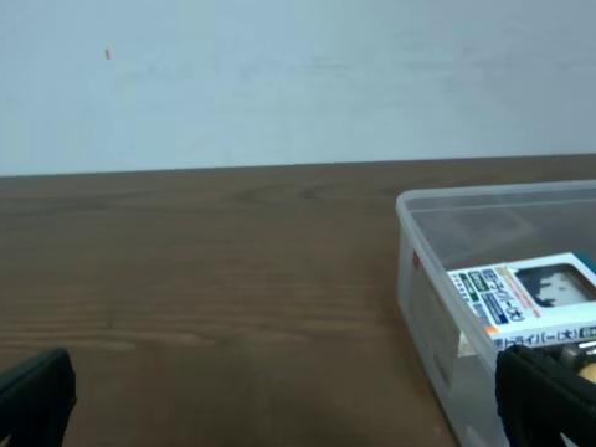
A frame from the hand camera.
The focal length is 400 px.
Give the depth of the box at pixel (543, 298) relative to the camera.
~11.2 inches
Give the depth of the container at pixel (425, 298) relative to the camera.
~10.3 inches
Give the depth of the spot at pixel (142, 127) relative to the camera.
~22.6 inches
Give the depth of the spot at pixel (210, 224) relative to the camera.
~18.6 inches
Give the depth of the spot at pixel (35, 49) relative to the camera.
~20.4 inches
Give the depth of the spot at pixel (415, 277) relative to the camera.
~11.0 inches
